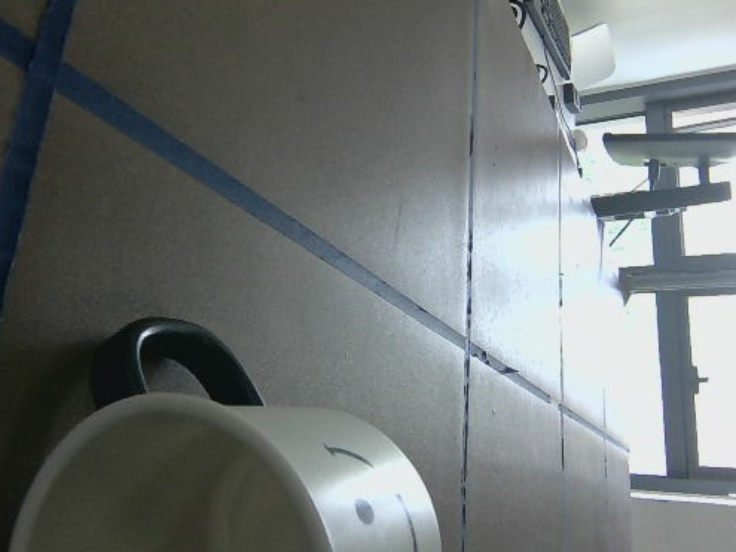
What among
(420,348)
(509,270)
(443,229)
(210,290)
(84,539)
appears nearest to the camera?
(84,539)

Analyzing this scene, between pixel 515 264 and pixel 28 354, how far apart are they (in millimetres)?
566

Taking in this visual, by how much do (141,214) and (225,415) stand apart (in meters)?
0.094

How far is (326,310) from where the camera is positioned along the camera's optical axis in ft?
1.103

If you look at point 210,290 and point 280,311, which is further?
point 280,311

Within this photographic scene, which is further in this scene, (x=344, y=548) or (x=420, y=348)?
(x=420, y=348)

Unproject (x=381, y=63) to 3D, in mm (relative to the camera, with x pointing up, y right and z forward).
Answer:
(129, 8, 419)

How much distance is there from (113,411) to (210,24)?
164 millimetres

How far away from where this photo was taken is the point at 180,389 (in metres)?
0.235

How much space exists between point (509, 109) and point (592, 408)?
23.01 inches

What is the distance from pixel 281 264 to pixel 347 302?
0.064 m

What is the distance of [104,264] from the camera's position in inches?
8.24

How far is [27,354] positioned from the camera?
183mm

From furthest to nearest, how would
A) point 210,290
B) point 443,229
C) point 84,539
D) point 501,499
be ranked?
point 501,499
point 443,229
point 210,290
point 84,539

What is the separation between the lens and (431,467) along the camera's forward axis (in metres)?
0.453

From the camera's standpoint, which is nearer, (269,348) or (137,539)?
(137,539)

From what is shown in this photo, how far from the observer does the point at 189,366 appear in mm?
232

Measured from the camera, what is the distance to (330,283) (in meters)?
0.341

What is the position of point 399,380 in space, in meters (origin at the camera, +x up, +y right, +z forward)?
(-0.062, 0.018, 0.411)

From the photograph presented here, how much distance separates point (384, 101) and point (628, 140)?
0.955 meters

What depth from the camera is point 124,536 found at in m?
0.185

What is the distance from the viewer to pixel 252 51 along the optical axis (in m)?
0.291

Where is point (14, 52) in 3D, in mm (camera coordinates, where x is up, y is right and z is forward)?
(61, -97, 185)
